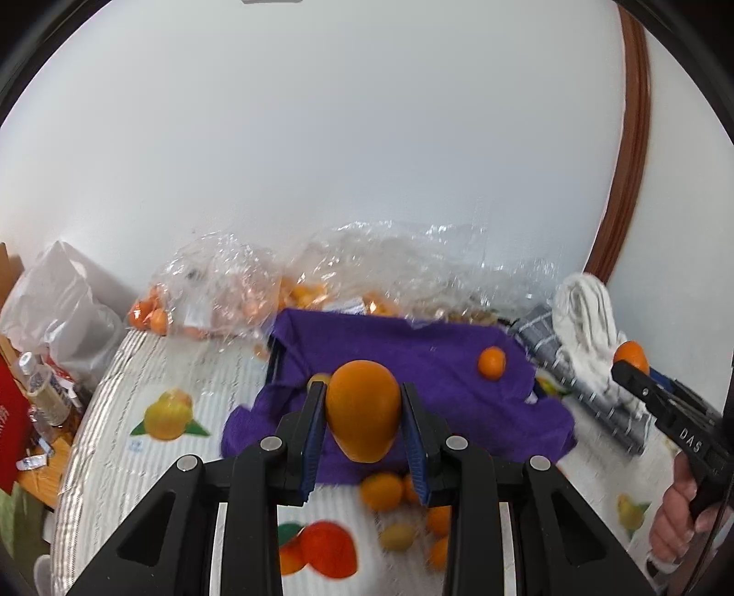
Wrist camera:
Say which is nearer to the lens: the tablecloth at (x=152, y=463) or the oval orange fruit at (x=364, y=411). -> The oval orange fruit
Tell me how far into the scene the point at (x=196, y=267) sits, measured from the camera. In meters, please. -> Roughly 0.309 meters
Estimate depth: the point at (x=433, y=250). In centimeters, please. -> Roughly 40.8 centimeters
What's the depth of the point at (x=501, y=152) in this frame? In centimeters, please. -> Roughly 37.6 centimeters
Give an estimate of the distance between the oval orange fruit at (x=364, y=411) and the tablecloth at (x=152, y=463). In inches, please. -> Roughly 8.9 inches
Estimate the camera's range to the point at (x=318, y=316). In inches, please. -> Roughly 14.0 inches
